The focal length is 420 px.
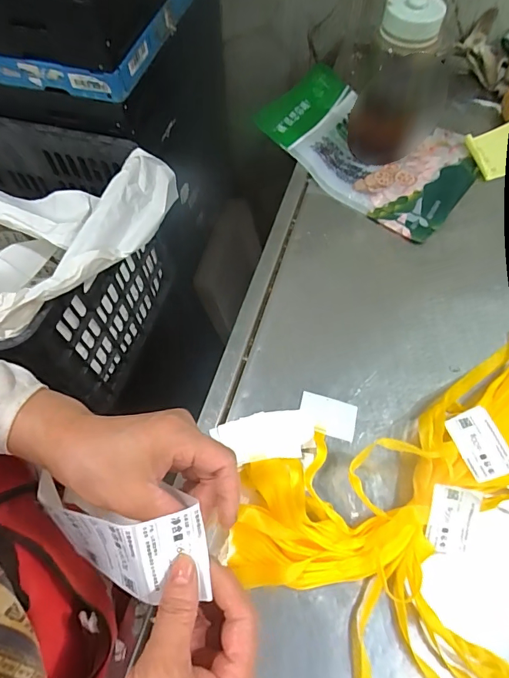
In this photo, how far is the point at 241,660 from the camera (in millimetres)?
236

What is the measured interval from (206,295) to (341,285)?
0.422m

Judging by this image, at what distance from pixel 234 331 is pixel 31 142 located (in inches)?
17.78

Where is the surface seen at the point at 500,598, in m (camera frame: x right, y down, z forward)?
(0.220, 0.233, 0.376)

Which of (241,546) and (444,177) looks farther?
(444,177)

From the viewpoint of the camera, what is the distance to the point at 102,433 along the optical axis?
0.265 m

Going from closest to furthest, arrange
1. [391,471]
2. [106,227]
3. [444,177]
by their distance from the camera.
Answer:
1. [391,471]
2. [106,227]
3. [444,177]

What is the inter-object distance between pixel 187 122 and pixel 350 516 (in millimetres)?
720

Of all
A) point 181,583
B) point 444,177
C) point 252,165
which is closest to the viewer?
point 181,583

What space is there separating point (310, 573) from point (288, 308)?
0.282m

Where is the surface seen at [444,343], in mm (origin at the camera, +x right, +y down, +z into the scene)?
(217, 5, 480)

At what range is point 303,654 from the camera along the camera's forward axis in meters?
0.353

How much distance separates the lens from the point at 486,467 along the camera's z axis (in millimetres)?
375

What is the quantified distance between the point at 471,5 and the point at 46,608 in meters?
0.939

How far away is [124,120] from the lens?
577 mm

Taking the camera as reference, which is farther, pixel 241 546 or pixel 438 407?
pixel 438 407

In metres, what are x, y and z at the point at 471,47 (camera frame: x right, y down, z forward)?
(0.347, -0.468, 0.673)

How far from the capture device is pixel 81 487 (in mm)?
259

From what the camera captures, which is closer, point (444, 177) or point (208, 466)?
point (208, 466)

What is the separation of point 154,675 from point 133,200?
0.493 metres

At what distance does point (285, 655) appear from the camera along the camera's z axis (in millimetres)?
355

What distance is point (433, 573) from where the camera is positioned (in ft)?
1.283

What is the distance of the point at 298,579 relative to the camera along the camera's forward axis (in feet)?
1.150
